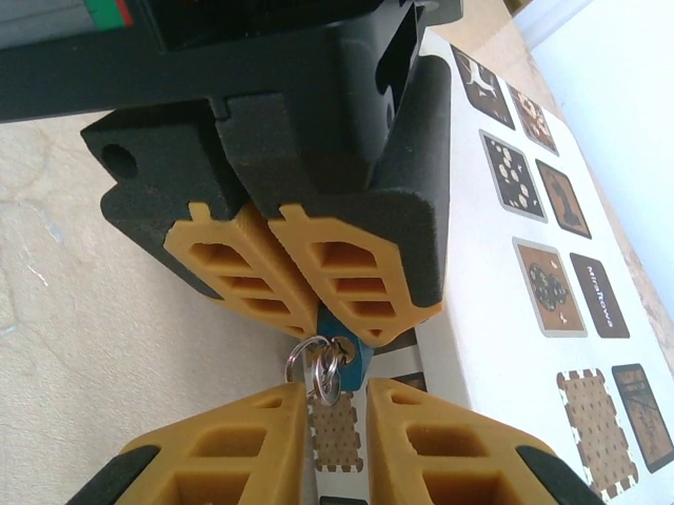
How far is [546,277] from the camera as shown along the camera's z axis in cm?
17.7

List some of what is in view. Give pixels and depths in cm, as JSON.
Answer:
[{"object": "white board", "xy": [470, 236], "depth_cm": 15.4}]

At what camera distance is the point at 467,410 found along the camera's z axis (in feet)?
0.250

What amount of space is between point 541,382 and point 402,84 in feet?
0.393

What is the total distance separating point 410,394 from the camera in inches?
3.28

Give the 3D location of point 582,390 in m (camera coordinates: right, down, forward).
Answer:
(0.096, 0.054, 0.159)

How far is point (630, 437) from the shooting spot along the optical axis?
0.166 meters

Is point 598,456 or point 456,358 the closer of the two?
point 456,358

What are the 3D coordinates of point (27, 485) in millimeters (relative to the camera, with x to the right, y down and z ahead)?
(-95, 73, 128)

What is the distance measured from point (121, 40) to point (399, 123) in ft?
0.138

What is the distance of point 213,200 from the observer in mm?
65

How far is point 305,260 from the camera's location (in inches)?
2.92

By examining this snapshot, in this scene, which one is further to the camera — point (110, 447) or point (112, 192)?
point (110, 447)

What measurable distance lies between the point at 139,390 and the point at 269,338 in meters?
0.058

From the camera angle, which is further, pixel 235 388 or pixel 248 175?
pixel 235 388

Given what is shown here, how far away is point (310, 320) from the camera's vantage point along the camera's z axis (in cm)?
10.1

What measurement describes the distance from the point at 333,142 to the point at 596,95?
0.673 m

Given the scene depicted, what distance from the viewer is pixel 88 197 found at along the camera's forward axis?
0.170m
